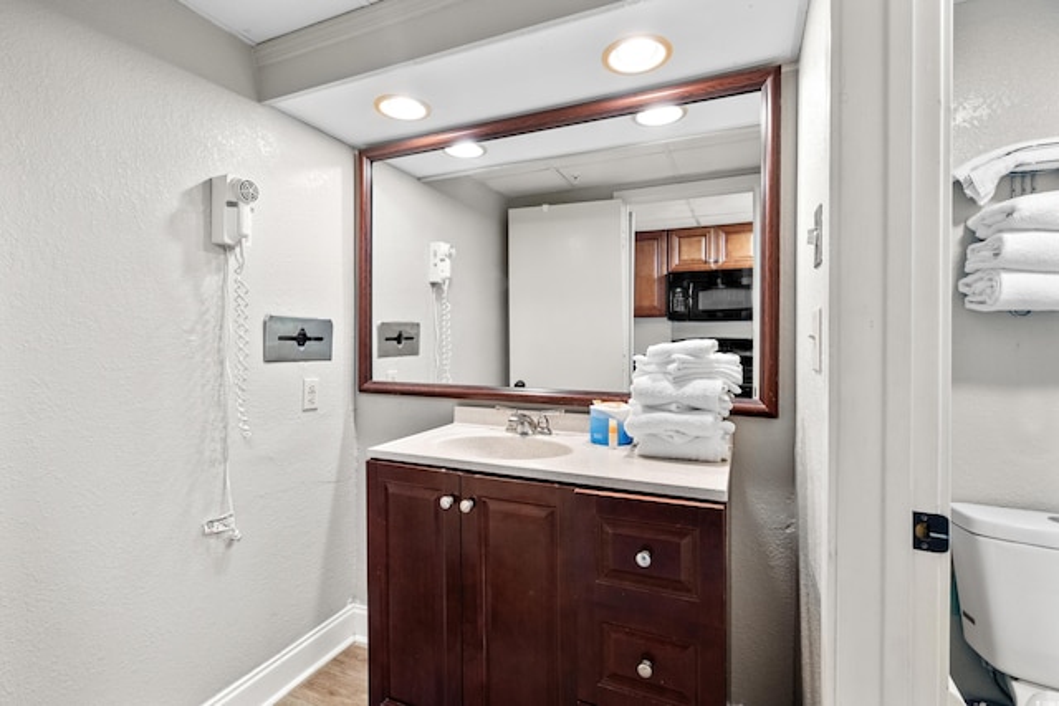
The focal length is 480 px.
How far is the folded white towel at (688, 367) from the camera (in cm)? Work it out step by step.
Opposite edges: (634, 364), (742, 369)
Physical size ≈ 29.6 cm
Size in the image = sqrt((742 - 634)^2 + (369 - 364)^2) = 108 px
Depth = focal length * physical size / size in the image = 480 * 29.6 / 108 = 131.6 cm
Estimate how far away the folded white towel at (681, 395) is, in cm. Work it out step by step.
Opposite edges: (630, 386), (733, 398)
Physical size ≈ 27.8 cm
Size in the image = sqrt((733 - 630)^2 + (398 - 386)^2) = 104 px
Depth = focal length * physical size / size in the image = 480 * 27.8 / 104 = 128.3 cm
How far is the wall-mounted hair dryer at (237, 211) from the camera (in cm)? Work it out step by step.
Opposite edges: (233, 175), (233, 248)
Physical size ≈ 22.1 cm
Size in the image = 248 - 175 = 73 px
Depth = focal length * physical size / size in the image = 480 * 22.1 / 73 = 145.3 cm
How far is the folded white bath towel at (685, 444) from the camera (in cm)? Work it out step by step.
Opposite edges: (637, 453), (731, 439)
Physical size ≈ 26.0 cm
Size in the image = sqrt((731 - 637)^2 + (453 - 439)^2) = 95 px
Depth = focal length * physical size / size in the image = 480 * 26.0 / 95 = 131.4 cm
